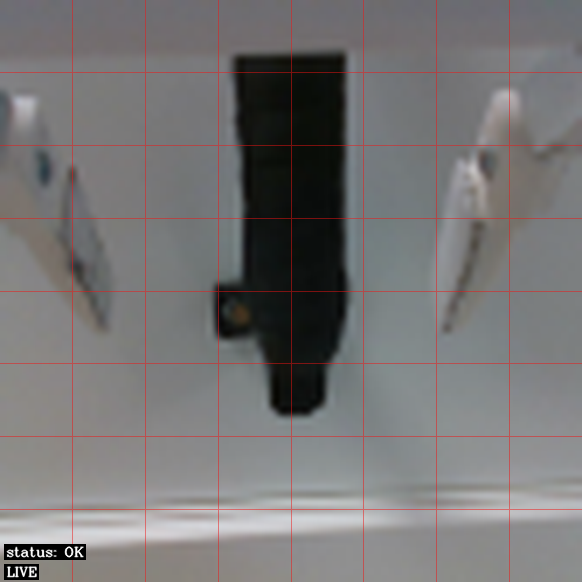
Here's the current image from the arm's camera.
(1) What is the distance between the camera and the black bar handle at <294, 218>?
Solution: about 18.9 cm
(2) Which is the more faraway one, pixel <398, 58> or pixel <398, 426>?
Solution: pixel <398, 426>
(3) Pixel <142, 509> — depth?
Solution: about 31.9 cm
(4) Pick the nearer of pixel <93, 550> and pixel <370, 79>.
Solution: pixel <370, 79>
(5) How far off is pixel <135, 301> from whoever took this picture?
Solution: about 27.9 cm
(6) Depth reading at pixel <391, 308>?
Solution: about 28.5 cm
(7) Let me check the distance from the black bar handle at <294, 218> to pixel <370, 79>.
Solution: about 8.5 cm
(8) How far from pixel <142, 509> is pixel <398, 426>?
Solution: about 11.7 cm
